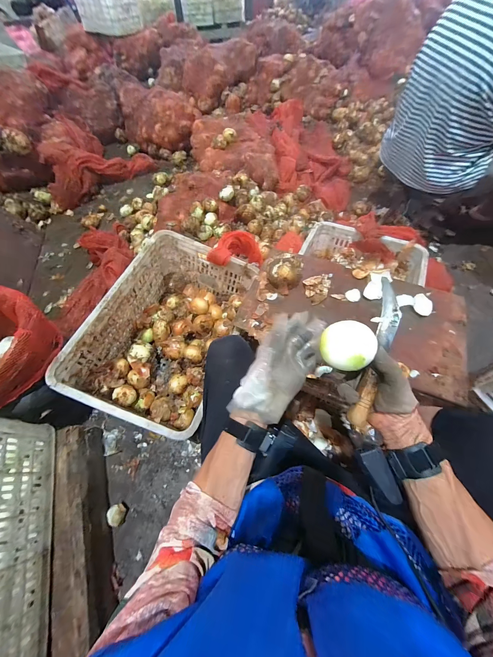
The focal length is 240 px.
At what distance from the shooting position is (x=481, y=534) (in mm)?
254

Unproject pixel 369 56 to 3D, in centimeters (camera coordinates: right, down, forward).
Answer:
(85.3, -188.9, 167.4)

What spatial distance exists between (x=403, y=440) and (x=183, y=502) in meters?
0.301

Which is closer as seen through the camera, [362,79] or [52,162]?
[52,162]

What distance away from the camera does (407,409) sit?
0.313m

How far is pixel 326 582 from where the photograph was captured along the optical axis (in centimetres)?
22.2

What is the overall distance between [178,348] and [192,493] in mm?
539

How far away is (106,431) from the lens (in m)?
0.805

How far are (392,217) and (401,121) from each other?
15.57 inches

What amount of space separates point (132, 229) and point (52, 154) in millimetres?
759

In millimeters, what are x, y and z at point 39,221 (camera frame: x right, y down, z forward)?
(-1170, -602, 1364)

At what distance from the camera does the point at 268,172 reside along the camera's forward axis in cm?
129.8

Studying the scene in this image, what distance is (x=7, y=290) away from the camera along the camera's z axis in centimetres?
63.2

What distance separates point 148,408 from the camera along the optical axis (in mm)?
743

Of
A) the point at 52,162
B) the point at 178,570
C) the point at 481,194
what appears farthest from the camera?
the point at 52,162

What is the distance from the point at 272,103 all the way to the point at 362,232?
1731mm

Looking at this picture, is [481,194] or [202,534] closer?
[202,534]

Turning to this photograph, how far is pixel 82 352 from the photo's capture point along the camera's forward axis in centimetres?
61.0

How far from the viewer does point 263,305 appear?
0.644 m

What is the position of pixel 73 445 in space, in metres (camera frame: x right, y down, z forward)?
(-0.480, 0.325, 0.670)

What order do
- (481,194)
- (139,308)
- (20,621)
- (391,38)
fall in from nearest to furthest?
(20,621) < (139,308) < (481,194) < (391,38)

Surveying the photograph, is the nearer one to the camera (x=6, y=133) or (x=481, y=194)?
(x=481, y=194)

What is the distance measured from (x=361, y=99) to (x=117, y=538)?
268.8 centimetres
